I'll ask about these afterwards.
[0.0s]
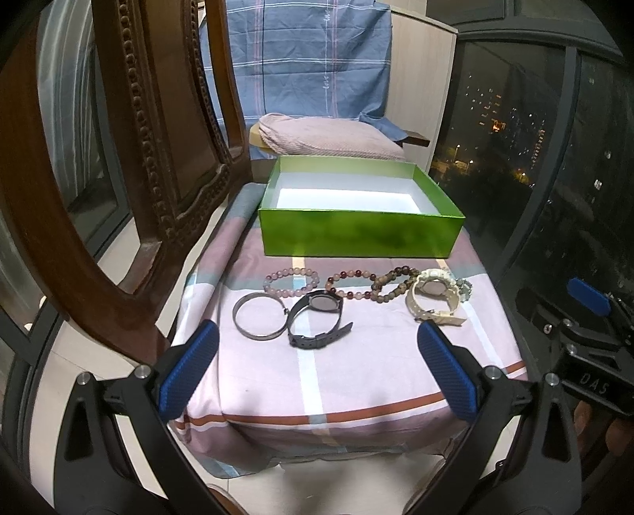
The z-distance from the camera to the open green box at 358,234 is 30.4 cm.
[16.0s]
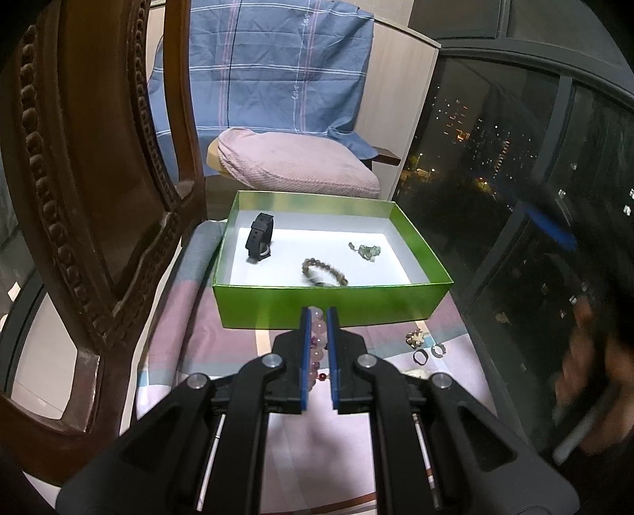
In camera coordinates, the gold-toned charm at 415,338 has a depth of 27.2 cm.
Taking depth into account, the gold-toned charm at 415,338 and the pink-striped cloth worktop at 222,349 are 22.8 cm apart.
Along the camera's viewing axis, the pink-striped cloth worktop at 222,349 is 23.3 cm out.
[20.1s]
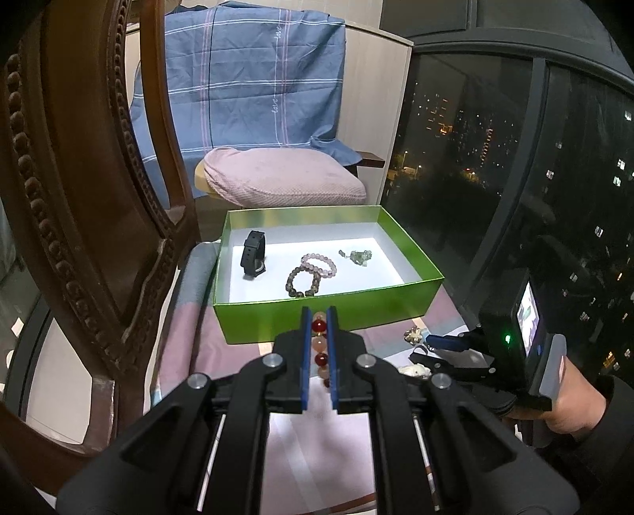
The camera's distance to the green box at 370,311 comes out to 27.9 cm.
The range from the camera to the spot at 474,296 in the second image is 77.1 cm.
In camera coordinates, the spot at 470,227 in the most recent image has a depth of 81.9 cm.
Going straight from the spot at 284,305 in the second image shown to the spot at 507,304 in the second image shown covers 82.0 cm.
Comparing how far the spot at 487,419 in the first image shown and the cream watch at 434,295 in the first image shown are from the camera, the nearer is the spot at 487,419 in the first image shown.
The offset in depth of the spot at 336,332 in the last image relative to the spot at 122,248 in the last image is -7.0 cm.
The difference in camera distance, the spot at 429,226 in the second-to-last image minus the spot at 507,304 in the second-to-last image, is 45.7 cm.
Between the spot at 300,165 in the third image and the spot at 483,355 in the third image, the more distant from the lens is the spot at 300,165 in the third image.
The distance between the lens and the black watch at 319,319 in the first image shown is 25.2 cm.
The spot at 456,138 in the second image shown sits 88.6 cm from the camera.
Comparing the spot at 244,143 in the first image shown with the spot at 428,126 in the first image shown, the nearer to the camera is the spot at 244,143 in the first image shown.
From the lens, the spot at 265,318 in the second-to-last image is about 25.0 cm away.
